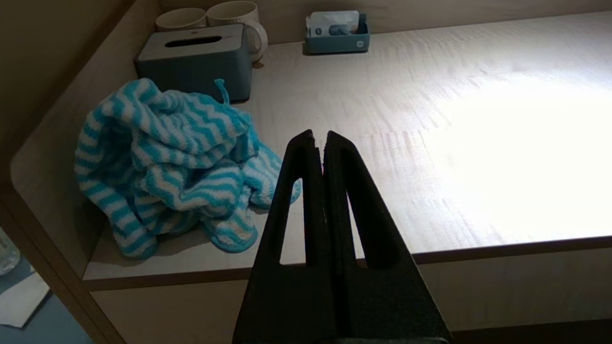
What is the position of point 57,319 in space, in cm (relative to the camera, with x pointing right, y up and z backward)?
(-38.9, -23.2, -61.5)

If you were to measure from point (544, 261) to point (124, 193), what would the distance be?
432 mm

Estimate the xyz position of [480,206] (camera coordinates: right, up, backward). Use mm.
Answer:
(185, -37, -443)

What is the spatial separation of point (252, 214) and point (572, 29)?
27.33 inches

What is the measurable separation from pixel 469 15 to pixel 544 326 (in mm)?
566

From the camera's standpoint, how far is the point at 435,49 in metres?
0.733

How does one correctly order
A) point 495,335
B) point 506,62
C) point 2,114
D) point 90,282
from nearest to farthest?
point 2,114, point 90,282, point 495,335, point 506,62

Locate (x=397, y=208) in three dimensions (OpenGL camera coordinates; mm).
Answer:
(99, -39, -446)

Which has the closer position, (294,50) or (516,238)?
(516,238)

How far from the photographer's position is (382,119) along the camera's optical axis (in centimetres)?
57.8

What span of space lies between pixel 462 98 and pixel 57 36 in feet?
1.750

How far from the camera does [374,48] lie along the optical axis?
2.479 ft

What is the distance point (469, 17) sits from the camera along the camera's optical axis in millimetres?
793

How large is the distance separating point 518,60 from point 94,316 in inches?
28.61

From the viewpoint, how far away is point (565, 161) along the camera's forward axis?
49.4 centimetres

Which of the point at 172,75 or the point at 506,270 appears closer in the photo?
the point at 506,270

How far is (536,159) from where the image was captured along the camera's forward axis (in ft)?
1.634

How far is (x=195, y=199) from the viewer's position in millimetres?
395

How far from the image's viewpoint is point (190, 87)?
59.9 centimetres

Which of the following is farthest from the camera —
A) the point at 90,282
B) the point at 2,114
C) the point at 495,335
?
the point at 495,335

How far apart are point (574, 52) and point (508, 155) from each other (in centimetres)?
33.1

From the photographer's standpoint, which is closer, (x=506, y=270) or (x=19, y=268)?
(x=506, y=270)

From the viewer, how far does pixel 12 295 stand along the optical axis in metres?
0.649
